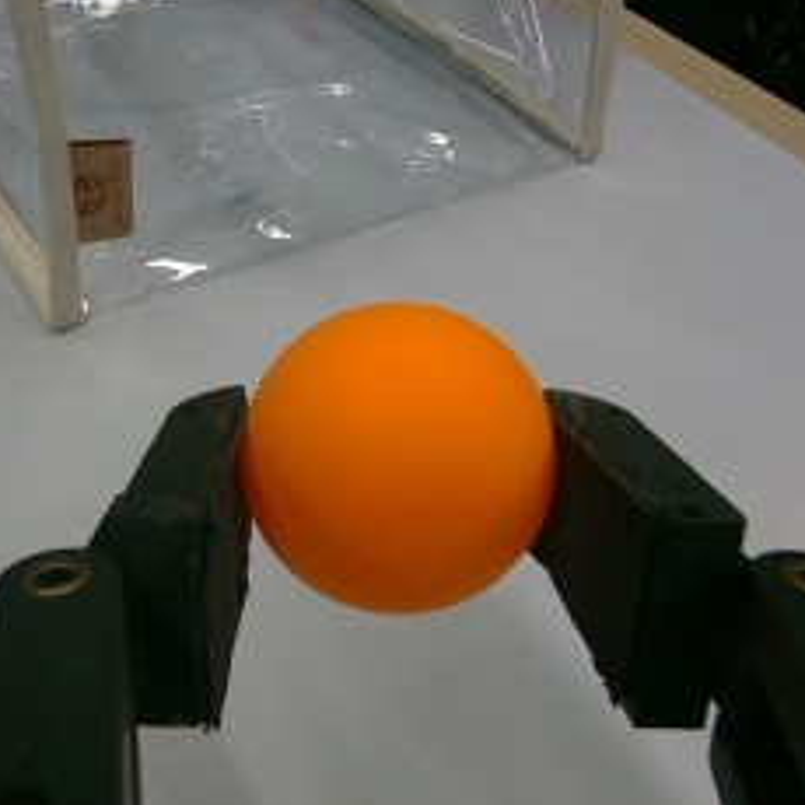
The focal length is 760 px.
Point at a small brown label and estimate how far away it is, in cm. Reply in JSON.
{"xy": [99, 155], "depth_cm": 20.7}
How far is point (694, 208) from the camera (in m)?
0.328
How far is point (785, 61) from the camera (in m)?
1.626
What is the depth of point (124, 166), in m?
0.213
